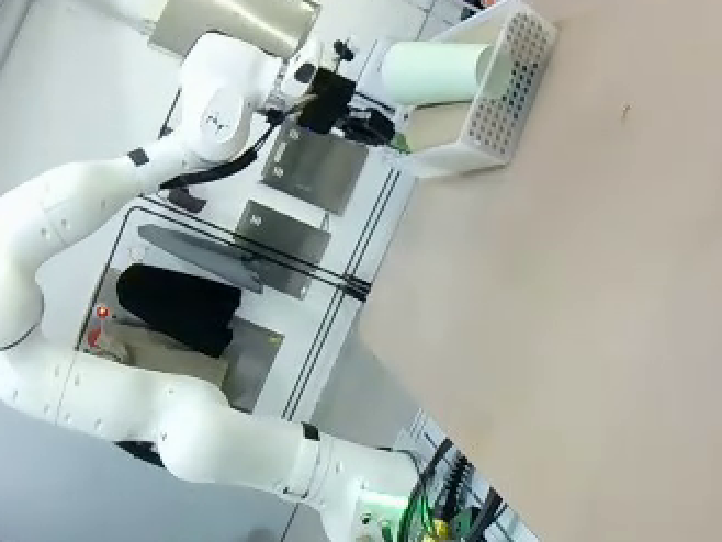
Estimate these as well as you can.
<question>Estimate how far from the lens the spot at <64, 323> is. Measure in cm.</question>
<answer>414.9 cm</answer>
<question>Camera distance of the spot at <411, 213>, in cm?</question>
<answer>124.2 cm</answer>
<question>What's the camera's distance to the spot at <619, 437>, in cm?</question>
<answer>52.9 cm</answer>
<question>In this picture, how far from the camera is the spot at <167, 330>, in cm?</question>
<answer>412.7 cm</answer>
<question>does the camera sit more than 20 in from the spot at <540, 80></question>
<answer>yep</answer>
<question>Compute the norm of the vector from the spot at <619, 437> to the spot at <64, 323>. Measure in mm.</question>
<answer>4046 mm</answer>
